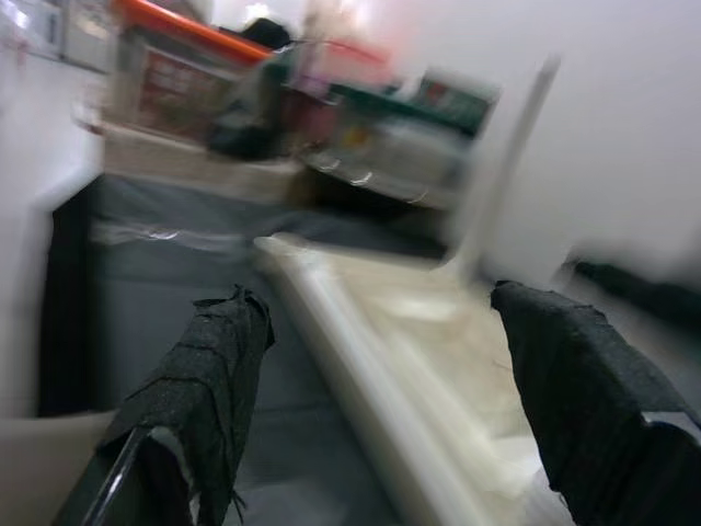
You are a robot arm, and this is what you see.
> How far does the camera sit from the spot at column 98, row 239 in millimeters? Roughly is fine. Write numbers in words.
five hundred seventy-four millimetres
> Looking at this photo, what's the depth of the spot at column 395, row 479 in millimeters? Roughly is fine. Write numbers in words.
three hundred fifty-one millimetres
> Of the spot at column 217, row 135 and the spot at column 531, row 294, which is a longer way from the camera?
the spot at column 217, row 135
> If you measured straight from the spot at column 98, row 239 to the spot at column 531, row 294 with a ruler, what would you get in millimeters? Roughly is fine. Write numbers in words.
six hundred seven millimetres
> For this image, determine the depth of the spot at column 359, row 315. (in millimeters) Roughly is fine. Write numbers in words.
five hundred eighteen millimetres
